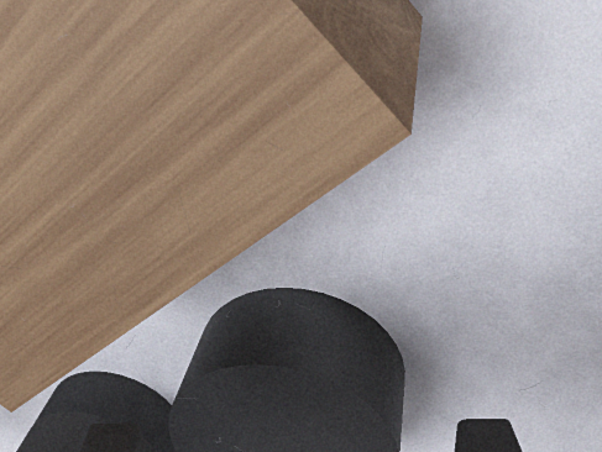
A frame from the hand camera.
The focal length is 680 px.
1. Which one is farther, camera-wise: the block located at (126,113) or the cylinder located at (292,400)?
the cylinder
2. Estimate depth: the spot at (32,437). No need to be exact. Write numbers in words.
one hundred eighty-five millimetres
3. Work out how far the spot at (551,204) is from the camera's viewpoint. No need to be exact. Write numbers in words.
one hundred forty-two millimetres
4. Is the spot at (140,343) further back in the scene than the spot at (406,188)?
yes
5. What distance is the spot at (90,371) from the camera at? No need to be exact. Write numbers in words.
two hundred millimetres
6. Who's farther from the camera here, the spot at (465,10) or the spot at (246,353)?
the spot at (246,353)
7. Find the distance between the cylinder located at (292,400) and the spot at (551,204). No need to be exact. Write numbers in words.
seventy millimetres
